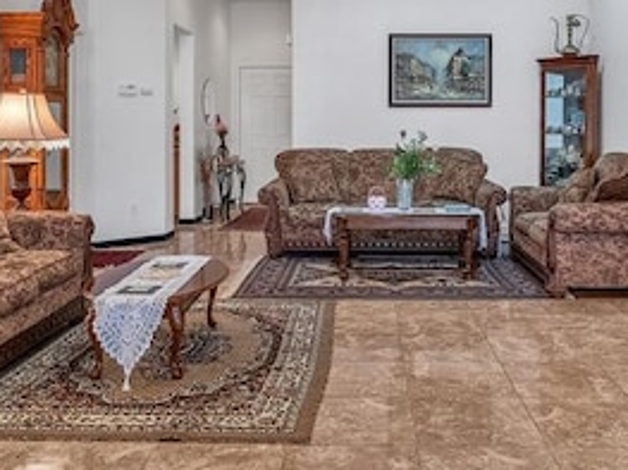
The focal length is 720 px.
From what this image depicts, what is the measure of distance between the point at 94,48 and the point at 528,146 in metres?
4.32

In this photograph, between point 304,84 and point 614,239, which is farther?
point 304,84

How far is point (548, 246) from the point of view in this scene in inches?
196

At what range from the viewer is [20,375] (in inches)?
140

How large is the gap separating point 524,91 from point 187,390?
16.1ft

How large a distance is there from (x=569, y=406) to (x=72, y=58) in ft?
17.0

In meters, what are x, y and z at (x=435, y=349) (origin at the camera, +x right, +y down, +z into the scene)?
(0.65, 0.58, 3.85)

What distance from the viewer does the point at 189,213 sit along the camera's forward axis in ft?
28.0

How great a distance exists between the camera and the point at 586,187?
5.55 m

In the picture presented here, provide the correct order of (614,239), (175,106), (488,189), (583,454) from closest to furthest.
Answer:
(583,454)
(614,239)
(488,189)
(175,106)

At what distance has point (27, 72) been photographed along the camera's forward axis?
514cm

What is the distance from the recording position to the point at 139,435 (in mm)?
2899

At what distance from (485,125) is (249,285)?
10.2 feet

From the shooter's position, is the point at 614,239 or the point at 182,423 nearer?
the point at 182,423

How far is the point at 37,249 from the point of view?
4.32m

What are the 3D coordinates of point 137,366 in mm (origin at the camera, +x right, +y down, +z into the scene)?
(-839, 604, 3629)

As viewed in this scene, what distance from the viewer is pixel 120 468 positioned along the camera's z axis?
2653 millimetres

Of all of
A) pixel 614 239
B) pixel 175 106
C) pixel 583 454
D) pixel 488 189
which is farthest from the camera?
pixel 175 106

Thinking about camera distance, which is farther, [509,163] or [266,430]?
[509,163]

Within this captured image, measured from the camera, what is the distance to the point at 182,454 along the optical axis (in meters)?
2.75

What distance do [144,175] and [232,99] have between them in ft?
11.5

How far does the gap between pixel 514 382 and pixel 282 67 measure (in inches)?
301

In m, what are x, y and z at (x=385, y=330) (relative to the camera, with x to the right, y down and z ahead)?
(0.42, 0.52, 4.21)
